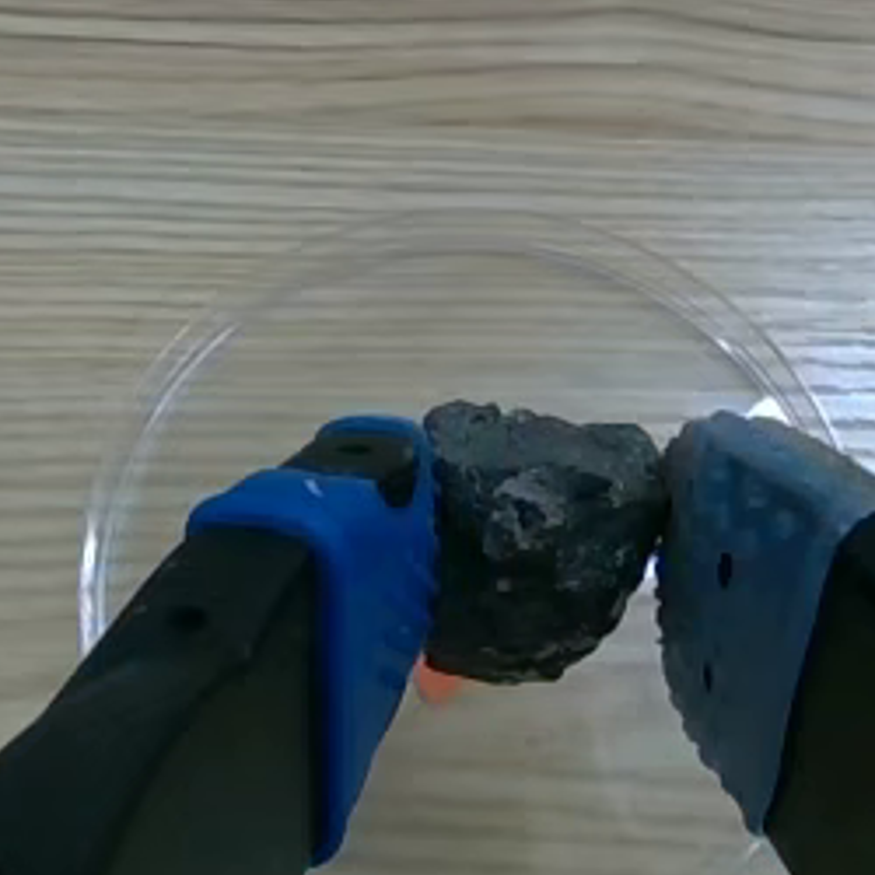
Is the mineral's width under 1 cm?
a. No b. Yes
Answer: a. No
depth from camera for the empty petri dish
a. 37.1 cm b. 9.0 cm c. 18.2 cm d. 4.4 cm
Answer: c. 18.2 cm
